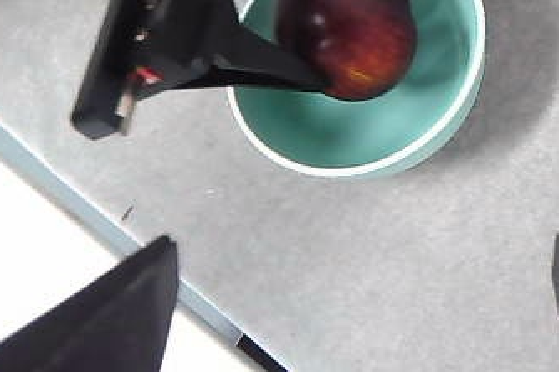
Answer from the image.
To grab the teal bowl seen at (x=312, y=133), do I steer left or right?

Confirmed: left.

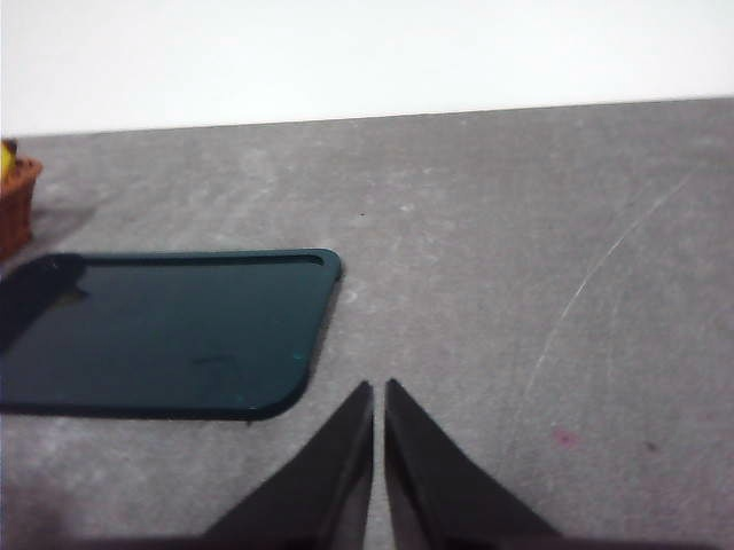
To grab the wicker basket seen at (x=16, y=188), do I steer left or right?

Confirmed: left.

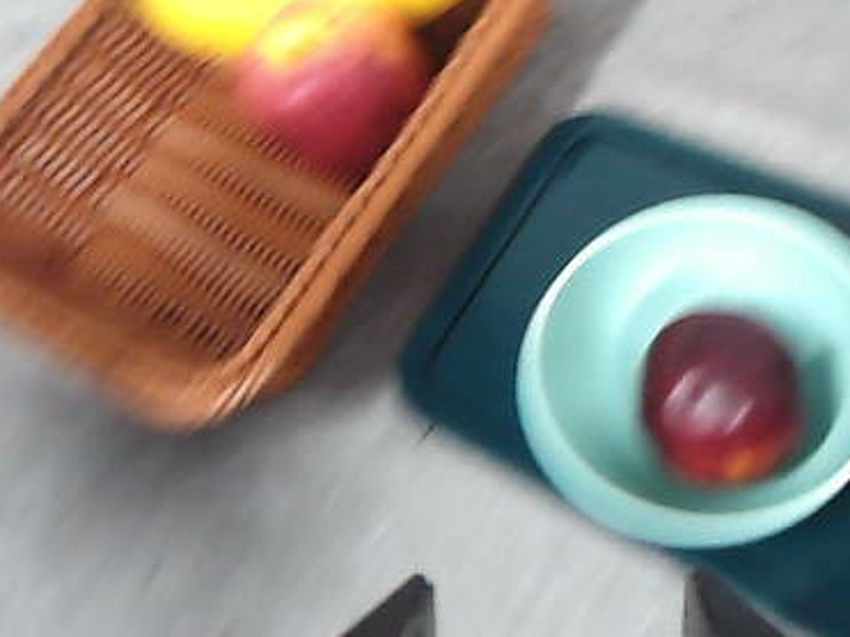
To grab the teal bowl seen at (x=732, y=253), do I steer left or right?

Confirmed: right.

